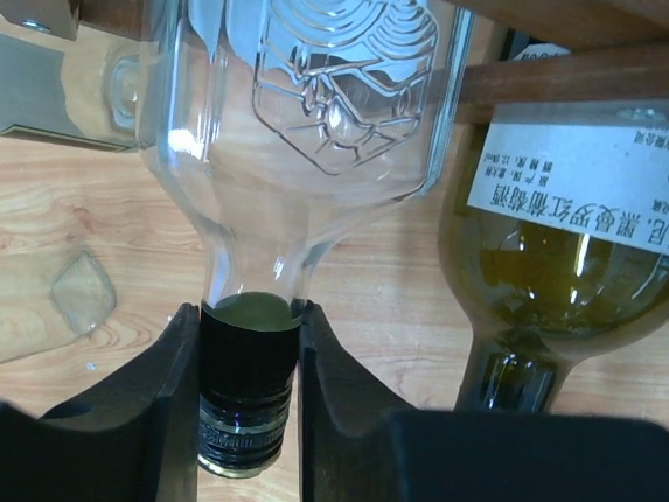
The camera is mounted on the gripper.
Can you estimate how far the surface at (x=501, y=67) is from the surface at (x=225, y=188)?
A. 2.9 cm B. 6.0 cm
B.

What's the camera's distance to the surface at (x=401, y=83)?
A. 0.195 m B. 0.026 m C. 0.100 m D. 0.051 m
C.

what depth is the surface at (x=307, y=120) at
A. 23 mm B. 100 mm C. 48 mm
B.

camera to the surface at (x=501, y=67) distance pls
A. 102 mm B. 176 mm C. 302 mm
A.

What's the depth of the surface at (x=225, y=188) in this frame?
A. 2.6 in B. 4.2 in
B.

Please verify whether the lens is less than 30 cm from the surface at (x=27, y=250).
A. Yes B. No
B.

